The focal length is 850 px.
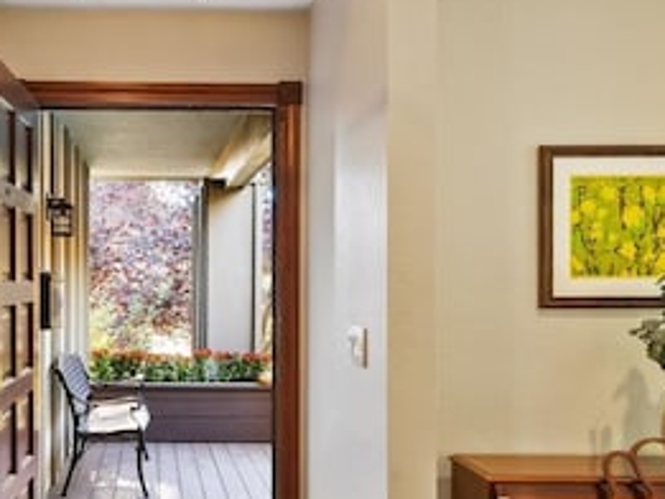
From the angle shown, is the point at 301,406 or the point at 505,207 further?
the point at 301,406

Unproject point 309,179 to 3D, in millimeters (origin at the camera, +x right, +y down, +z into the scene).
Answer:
(-111, -290, 3627)

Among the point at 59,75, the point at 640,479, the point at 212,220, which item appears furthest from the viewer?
the point at 212,220

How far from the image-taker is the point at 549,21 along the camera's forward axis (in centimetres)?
303

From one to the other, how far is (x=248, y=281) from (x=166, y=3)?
20.6 ft

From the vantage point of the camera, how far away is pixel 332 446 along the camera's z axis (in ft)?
10.4

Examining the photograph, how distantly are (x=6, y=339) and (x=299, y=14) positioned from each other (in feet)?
5.92

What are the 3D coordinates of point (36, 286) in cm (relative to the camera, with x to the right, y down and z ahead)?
(-123, 15, 340)

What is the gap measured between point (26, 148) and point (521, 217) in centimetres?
183

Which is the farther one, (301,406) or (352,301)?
(301,406)

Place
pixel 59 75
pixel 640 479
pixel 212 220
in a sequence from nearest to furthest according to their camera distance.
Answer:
pixel 640 479, pixel 59 75, pixel 212 220

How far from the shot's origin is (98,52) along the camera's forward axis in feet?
11.1

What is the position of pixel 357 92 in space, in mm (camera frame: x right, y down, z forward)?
(65, -500, 2831)

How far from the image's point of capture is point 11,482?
2.87 metres

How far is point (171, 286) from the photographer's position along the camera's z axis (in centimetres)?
985

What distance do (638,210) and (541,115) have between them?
432 mm

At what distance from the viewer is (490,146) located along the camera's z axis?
2.95 metres

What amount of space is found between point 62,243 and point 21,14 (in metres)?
3.27

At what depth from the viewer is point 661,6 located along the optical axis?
3107 millimetres

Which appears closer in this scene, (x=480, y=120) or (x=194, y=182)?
(x=480, y=120)

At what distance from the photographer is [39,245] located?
3609 mm

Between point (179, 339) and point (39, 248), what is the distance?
6298 millimetres

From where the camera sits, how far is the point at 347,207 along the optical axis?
2.98m
